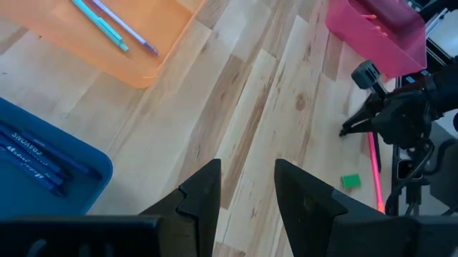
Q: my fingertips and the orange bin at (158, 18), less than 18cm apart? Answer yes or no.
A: No.
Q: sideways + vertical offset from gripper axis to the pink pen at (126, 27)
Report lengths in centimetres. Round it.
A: The gripper should go 15cm left and 8cm up.
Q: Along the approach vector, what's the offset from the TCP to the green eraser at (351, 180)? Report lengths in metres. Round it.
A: Approx. 0.26m.
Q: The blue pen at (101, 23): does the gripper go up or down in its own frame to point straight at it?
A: It's up.
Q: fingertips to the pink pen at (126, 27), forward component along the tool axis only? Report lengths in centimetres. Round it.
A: Around 24cm to go.
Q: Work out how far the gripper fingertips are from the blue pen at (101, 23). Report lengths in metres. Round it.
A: About 0.30m straight-line.
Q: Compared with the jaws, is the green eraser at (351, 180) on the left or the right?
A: Right, that's it.
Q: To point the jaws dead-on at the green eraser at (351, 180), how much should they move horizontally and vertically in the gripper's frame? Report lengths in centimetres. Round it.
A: Shift 21cm right and 17cm down.
